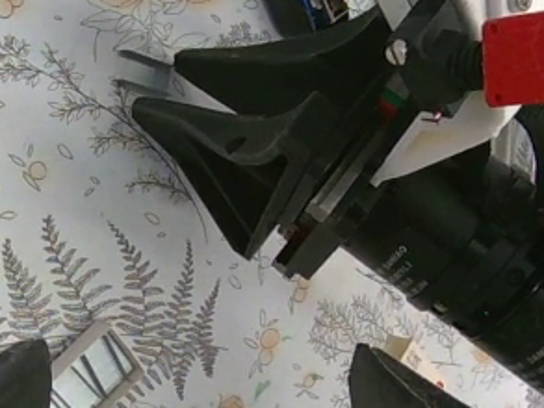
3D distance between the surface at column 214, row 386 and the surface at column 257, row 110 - 14 centimetres
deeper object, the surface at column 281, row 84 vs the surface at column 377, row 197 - the surface at column 281, row 84
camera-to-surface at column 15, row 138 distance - 28 centimetres
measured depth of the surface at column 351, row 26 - 25 centimetres
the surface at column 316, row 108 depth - 22 centimetres
